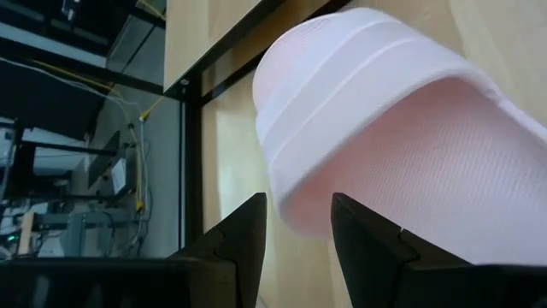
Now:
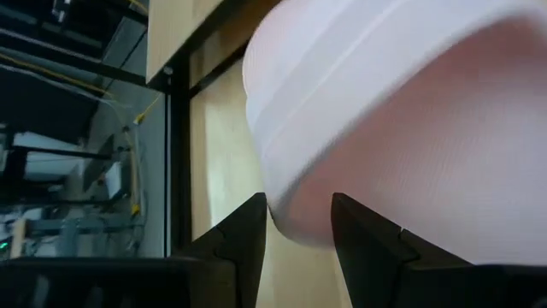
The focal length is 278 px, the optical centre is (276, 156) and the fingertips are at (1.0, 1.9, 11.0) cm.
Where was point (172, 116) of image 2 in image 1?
[186, 122]
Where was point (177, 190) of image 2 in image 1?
[190, 188]
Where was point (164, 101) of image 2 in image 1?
[179, 108]
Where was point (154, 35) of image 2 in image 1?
[171, 50]
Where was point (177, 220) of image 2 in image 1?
[191, 214]
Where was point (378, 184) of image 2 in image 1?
[373, 184]
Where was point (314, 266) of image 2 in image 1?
[314, 255]
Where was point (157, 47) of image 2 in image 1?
[175, 60]
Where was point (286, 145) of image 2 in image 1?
[291, 157]
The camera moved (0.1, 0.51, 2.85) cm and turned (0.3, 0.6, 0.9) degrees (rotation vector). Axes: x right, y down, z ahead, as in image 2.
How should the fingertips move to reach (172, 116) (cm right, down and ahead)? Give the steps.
In image 1: (186, 122)
Lens distortion: small, but there's too little parallax to triangulate reliably
Depth ≈ 27.1 cm
Right of the camera = (x - centre x) * depth / focal length = (172 - 276) * 27.1 / 278 = -10.1 cm
Down from the camera = (y - centre y) * depth / focal length = (116 - 156) * 27.1 / 278 = -3.9 cm
From the fingertips = (right, down, depth) - fingertips = (-10.1, -3.9, 27.1) - (1.0, 1.9, 11.0) = (-11.1, -5.8, 16.1) cm
Between the fingers? no
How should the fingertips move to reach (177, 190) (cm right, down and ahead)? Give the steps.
In image 1: (190, 188)
Lens distortion: small, but there's too little parallax to triangulate reliably
Depth ≈ 25.2 cm
Right of the camera = (x - centre x) * depth / focal length = (177 - 276) * 25.2 / 278 = -9.0 cm
Down from the camera = (y - centre y) * depth / focal length = (190 - 156) * 25.2 / 278 = 3.1 cm
From the fingertips = (right, down, depth) - fingertips = (-9.0, 3.1, 25.2) - (1.0, 1.9, 11.0) = (-10.0, 1.2, 14.2) cm
Between the fingers? no
